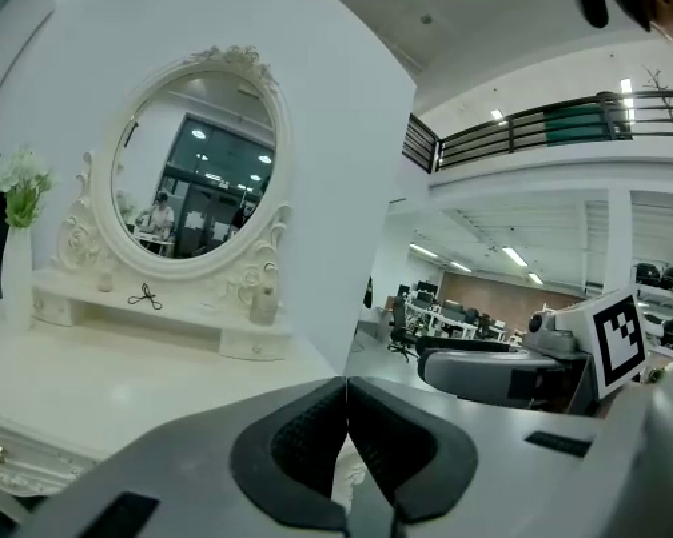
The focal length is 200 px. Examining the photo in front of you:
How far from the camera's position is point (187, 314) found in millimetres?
338

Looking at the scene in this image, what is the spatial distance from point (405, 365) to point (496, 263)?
2.946 m

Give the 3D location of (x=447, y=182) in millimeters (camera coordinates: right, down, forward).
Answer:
(1297, -1033, 2097)

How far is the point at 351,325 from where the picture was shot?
0.655 m

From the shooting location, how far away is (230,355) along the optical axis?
358mm

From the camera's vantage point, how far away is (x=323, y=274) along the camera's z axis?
23.56 inches

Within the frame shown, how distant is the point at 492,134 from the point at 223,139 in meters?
2.716

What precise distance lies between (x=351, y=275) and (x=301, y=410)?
0.575 m

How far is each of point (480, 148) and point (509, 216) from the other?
983 mm

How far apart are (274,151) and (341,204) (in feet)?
0.794

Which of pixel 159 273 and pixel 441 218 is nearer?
pixel 159 273

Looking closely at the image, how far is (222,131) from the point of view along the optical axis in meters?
0.430

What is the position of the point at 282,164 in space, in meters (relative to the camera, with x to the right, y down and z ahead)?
(-0.138, -0.267, 0.478)

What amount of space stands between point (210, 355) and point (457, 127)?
4074mm

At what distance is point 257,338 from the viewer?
14.77 inches

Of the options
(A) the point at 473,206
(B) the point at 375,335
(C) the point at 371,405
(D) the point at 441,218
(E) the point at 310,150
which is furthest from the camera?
(B) the point at 375,335

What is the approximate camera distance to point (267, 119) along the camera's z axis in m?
0.454

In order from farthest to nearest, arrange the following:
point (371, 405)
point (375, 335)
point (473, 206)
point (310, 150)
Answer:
point (375, 335)
point (473, 206)
point (310, 150)
point (371, 405)

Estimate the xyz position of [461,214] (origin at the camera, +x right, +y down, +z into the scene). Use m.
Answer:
(1.853, -0.838, 2.684)

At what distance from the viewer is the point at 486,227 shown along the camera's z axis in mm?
2762

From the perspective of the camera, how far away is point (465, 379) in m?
0.099

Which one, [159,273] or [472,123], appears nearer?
[159,273]

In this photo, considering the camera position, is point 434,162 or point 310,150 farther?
point 434,162
